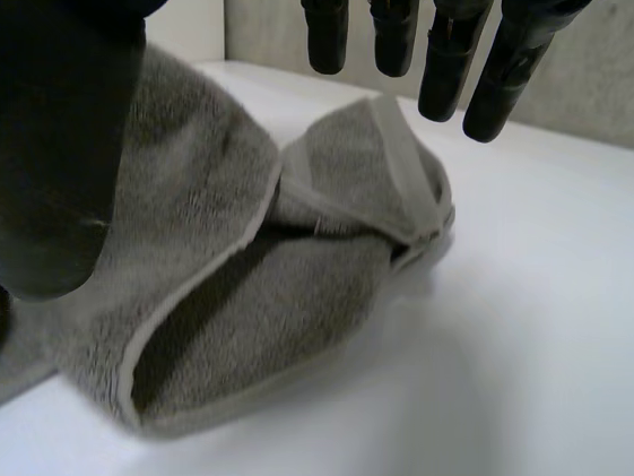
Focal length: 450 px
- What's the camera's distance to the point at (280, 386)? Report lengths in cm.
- 18.1 cm.
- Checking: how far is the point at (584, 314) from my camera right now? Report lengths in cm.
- 23.5 cm.
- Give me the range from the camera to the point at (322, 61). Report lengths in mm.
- 160 mm.
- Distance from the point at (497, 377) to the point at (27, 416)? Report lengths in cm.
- 18.7 cm.
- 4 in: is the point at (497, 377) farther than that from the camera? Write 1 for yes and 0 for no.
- 1
